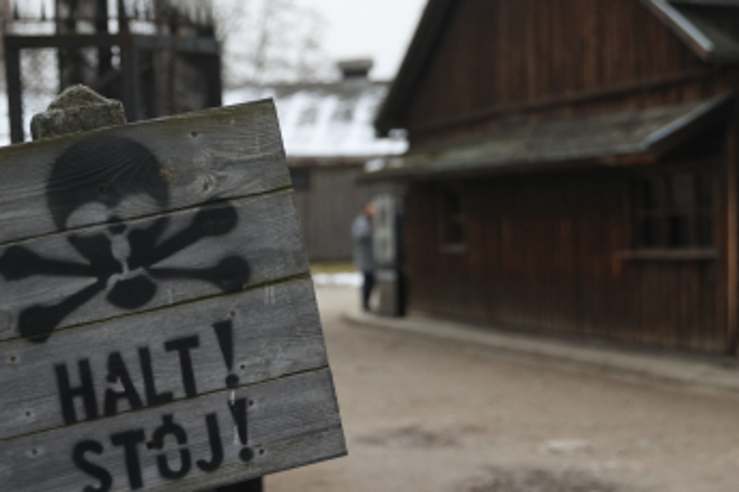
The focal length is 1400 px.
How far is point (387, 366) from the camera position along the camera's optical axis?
632 inches

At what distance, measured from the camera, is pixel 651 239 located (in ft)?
53.1

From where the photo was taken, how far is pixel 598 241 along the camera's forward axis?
17.1 meters

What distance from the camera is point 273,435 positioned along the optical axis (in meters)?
2.67

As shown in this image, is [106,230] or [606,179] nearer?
[106,230]

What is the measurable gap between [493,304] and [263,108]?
700 inches

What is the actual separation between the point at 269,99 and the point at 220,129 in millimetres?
111

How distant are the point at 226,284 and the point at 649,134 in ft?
39.3

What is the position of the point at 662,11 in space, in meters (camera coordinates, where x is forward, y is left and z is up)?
(14.45, -3.05, 2.43)

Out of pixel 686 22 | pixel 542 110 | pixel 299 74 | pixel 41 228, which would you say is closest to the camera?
pixel 41 228

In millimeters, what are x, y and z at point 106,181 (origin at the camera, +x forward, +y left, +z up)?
(2622, 490, 121)

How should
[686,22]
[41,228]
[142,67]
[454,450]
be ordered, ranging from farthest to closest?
1. [686,22]
2. [454,450]
3. [142,67]
4. [41,228]

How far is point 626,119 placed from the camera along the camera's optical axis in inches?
620

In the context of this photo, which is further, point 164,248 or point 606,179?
point 606,179

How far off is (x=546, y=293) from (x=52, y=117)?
16246mm

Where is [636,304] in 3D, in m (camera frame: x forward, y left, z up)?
(16.34, -3.12, -0.67)

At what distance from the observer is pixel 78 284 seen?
2.60 m

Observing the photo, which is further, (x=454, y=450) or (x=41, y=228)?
(x=454, y=450)

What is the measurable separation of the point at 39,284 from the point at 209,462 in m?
0.45

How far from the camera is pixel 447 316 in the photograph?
72.7 ft

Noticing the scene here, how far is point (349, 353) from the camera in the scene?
58.1 feet

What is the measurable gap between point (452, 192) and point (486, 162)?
14.5ft

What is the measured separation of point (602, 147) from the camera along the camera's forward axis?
14.7m
